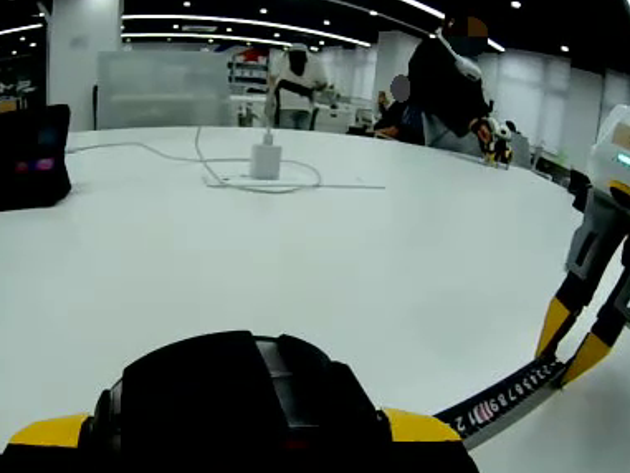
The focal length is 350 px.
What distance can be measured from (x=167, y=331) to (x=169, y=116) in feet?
3.46

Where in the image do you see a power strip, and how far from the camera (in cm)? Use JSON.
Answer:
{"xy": [305, 184], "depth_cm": 55.7}

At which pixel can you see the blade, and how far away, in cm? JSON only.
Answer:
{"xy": [503, 402], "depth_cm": 16.9}

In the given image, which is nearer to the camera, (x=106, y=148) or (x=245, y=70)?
(x=106, y=148)

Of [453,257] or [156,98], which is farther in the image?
[156,98]

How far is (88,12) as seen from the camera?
3.38m

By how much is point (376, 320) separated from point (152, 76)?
44.40 inches

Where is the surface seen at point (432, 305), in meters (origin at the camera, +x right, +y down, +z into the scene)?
(0.102, 0.056, 0.285)

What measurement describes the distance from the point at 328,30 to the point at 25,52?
5.08m

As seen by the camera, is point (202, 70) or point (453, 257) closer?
point (453, 257)

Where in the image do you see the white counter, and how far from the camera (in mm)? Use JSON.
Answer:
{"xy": [138, 267], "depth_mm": 261}

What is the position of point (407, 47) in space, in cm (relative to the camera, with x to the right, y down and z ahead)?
(183.2, -340.0, 557.5)

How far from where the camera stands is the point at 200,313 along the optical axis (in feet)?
0.74

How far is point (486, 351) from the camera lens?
0.24 m

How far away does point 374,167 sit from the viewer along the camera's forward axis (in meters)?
0.78

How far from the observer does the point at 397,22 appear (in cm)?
517.9

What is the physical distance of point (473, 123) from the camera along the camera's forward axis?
134.8cm

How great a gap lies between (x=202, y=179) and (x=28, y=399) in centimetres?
42.6

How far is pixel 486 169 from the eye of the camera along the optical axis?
123.1cm

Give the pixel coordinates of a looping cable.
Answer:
(156, 152)

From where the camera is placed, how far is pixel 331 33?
560.7 centimetres

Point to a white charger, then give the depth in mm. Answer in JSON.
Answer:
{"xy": [267, 162], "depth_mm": 510}
